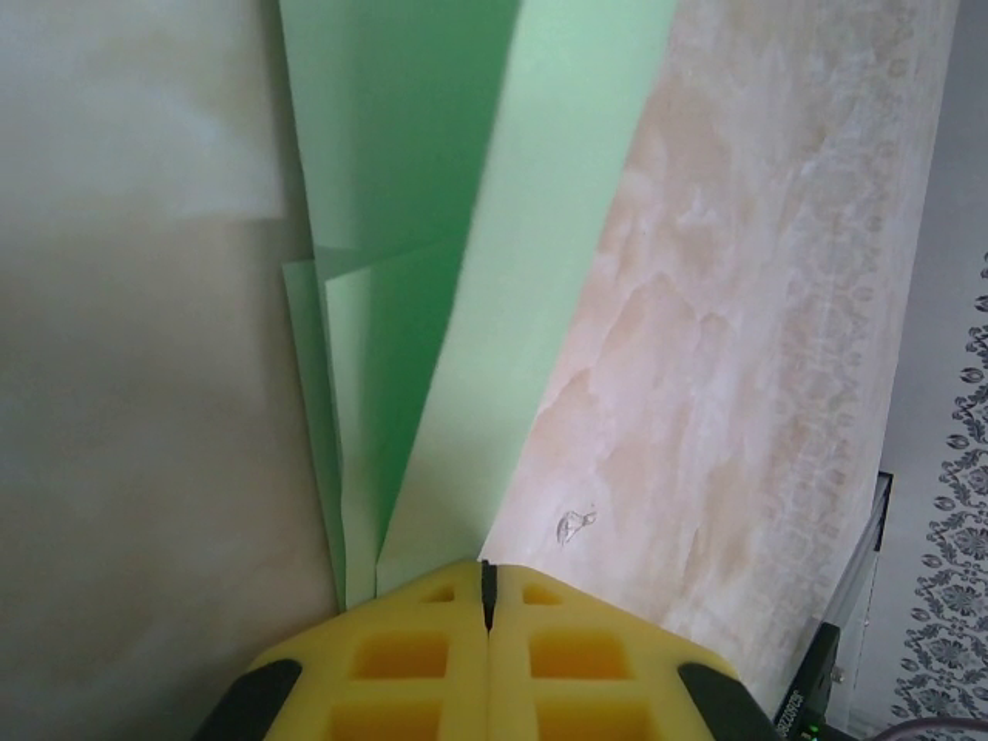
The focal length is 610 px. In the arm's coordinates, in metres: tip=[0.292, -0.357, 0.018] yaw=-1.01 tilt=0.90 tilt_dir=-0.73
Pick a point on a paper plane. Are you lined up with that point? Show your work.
Paper plane: pixel (462, 309)
Spot straight below the gripper: (466, 586)
Offset right in the image: about -0.014 m
Offset up in the image: about 0.047 m
Image right, in the arm's axes = (cos(yaw), sin(yaw)) = (cos(-1.01), sin(-1.01)) = (0.532, -0.847)
Image up, in the arm's axes = (-sin(yaw), cos(yaw)) = (0.847, 0.532)
Move = offset right * image right + offset up * image up = -0.014 * (0.532, -0.847) + 0.047 * (0.847, 0.532) = (0.032, 0.037) m
Target = tip + move = (0.292, -0.357) + (0.032, 0.037) = (0.324, -0.320) m
Distance to move = sqrt(0.032^2 + 0.037^2) = 0.049 m
Lined up (within 0.02 m)? 0.049 >= 0.02, so no
